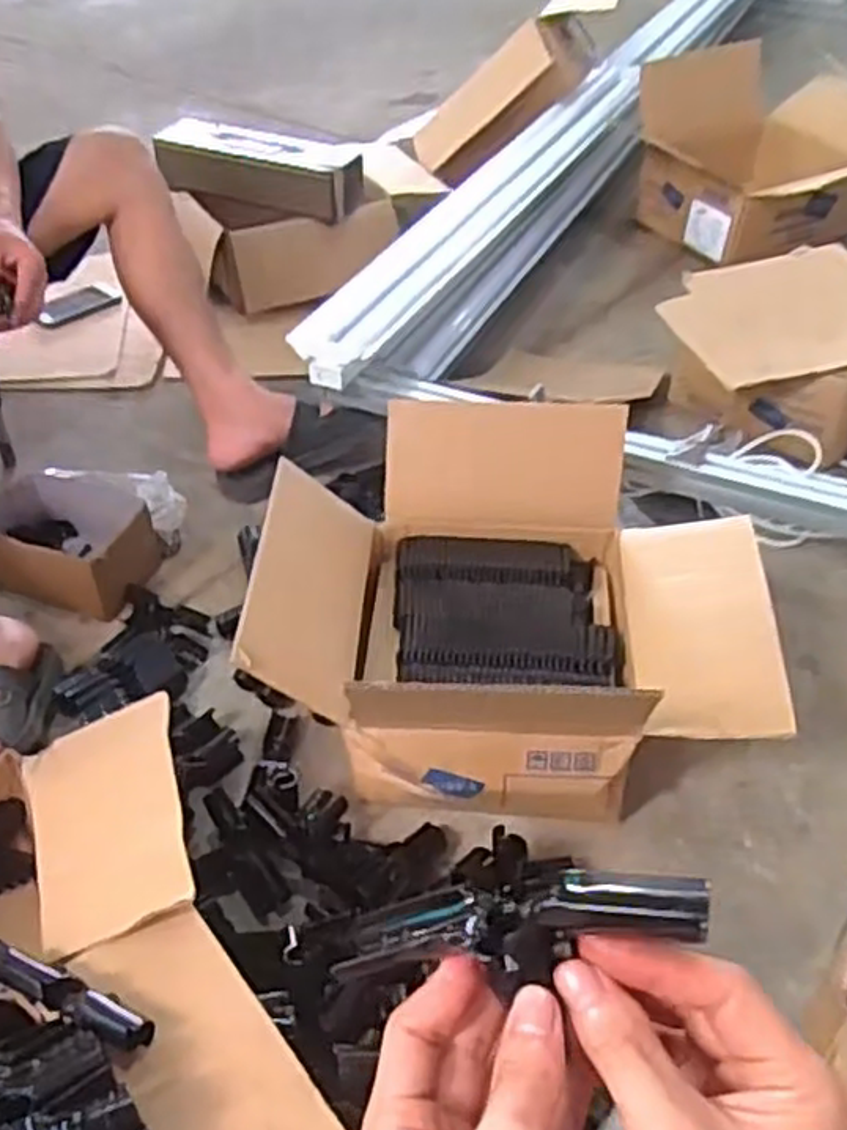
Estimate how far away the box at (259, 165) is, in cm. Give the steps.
Opposite edges: (154, 152), (364, 186)
True size ≈ 36.7 cm
Size in the image = √((364 − 154)² + (186 − 152)²) = 213 px
Focal length ≈ 1000 px
Distance = focal length × true size / size in the image = 1000 × 36.7 / 213 = 172.3 cm
